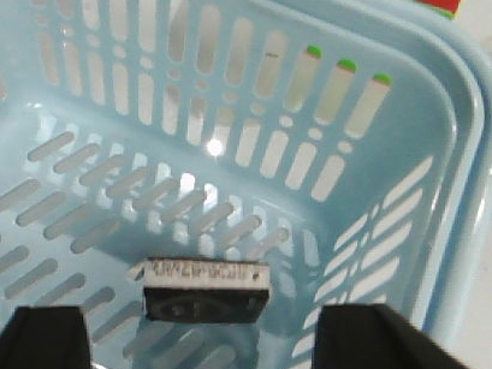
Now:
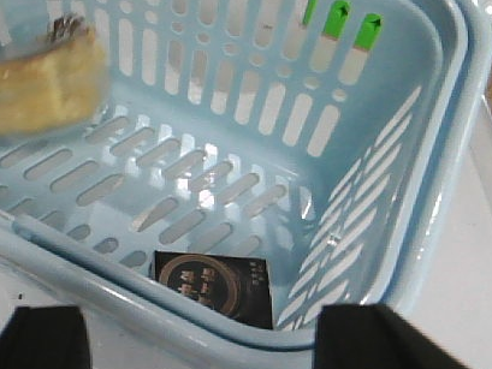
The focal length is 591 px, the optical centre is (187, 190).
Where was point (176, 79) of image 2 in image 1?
[173, 121]
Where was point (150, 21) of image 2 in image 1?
[146, 66]
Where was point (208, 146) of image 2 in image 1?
[208, 186]
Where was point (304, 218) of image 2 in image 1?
[308, 264]
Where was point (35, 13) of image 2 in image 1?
[26, 52]
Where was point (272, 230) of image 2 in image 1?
[274, 276]
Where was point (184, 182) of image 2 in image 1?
[183, 225]
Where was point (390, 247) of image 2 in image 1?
hidden
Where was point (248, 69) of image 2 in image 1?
[249, 116]
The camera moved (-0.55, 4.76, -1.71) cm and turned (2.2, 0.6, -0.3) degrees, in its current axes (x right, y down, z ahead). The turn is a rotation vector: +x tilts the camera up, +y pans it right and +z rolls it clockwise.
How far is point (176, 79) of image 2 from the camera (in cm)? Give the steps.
In image 1: (173, 121)
Lens distortion: small
With the camera's turn undone = (173, 121) rotated by (-2.2, -0.6, 0.3) degrees = (167, 144)
Parallax in y = 144 - 79 = 65 px
Pixels from centre = 144 - 190 = -46 px
Depth = (focal length · move down - pixels from centre · move ahead) / parallax = (591 · 4.76 - (-46) · (-1.71)) / 65 = (2813.16 - 78.66) / 65 = 2734.5 / 65 = 42.1 cm
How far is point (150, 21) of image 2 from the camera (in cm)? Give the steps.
In image 1: (146, 66)
Lens distortion: small
With the camera's turn undone = (146, 66) rotated by (-2.2, -0.6, 0.3) degrees = (141, 89)
Parallax in y = 89 - 21 = 68 px
Pixels from centre = 89 - 190 = -101 px
Depth = (focal length · move down - pixels from centre · move ahead) / parallax = (591 · 4.76 - (-101) · (-1.71)) / 68 = (2813.16 - 172.71) / 68 = 2640.45 / 68 = 38.8 cm
